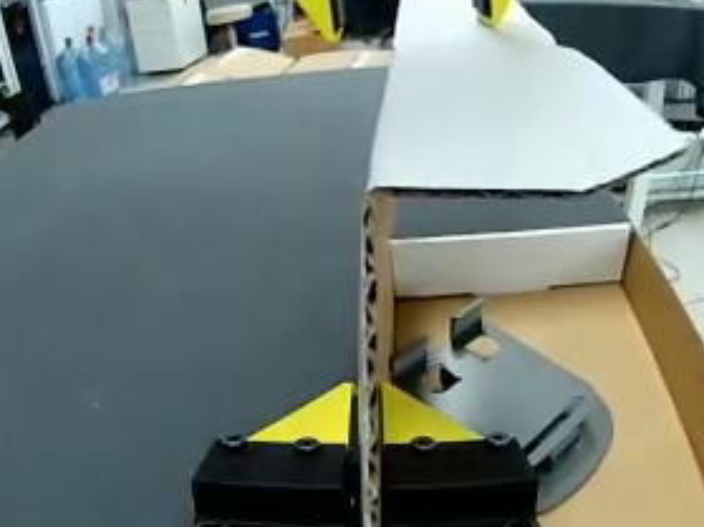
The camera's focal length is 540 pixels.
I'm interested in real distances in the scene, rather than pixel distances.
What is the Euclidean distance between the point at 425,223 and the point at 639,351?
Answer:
about 161 mm
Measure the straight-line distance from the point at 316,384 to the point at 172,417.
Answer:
about 74 mm
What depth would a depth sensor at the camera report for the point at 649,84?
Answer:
about 1208 mm
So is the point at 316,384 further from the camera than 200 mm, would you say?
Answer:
yes
